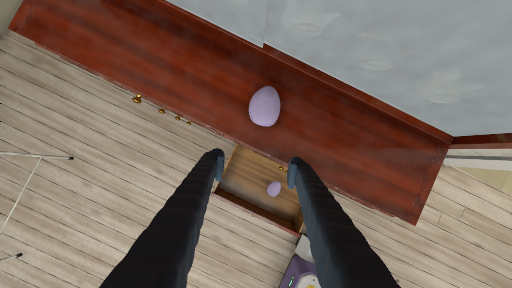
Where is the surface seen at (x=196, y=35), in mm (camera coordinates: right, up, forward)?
(-139, 253, 423)

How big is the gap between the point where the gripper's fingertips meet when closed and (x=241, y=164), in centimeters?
71.4

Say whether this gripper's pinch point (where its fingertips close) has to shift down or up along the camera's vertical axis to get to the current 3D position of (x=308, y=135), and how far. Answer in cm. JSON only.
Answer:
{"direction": "up", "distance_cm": 5.8}

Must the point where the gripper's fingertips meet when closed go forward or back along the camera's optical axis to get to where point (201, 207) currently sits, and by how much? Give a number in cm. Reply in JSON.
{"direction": "back", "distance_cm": 17.8}

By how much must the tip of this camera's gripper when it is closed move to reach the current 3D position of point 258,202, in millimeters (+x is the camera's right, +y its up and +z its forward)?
(14, -284, 701)

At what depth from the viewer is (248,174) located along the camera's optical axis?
3.299ft

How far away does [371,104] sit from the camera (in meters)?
0.406

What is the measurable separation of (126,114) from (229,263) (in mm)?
1061

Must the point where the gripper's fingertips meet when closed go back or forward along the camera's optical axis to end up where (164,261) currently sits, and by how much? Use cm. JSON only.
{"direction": "back", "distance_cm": 23.3}

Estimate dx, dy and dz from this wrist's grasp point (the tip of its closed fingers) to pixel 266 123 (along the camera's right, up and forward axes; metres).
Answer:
(0.023, 0.083, 0.092)

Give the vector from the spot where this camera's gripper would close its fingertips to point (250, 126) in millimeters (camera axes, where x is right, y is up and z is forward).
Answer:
(-13, 79, 119)

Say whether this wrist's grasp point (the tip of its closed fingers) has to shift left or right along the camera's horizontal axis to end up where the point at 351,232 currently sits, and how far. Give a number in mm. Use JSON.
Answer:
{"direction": "right", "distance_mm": 53}

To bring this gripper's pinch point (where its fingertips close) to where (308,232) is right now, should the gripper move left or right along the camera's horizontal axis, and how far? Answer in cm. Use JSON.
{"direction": "right", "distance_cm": 4.0}

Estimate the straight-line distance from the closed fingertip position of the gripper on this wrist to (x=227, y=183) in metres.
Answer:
0.739

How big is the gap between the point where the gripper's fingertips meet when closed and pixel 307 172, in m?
0.094

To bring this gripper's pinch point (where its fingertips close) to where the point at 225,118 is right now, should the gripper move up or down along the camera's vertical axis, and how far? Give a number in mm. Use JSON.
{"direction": "up", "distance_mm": 97}

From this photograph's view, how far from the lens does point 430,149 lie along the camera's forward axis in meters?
0.432

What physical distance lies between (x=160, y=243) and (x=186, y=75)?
1.361ft

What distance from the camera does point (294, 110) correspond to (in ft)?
1.393

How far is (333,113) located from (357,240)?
377mm
